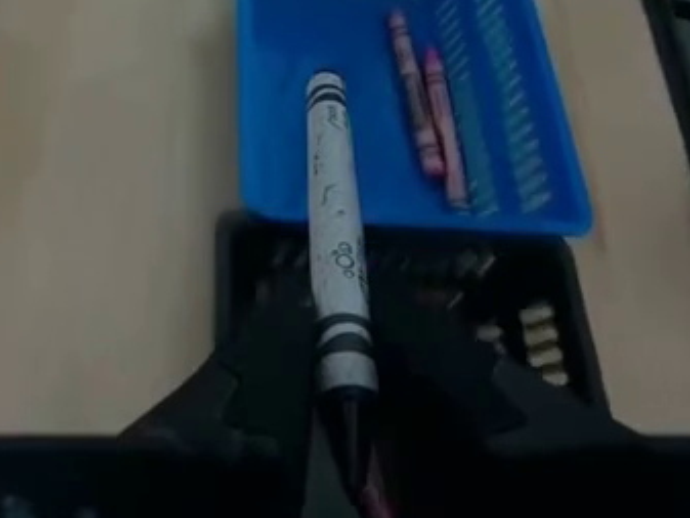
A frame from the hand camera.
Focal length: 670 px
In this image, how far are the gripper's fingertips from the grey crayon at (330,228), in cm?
Around 1.5 centimeters
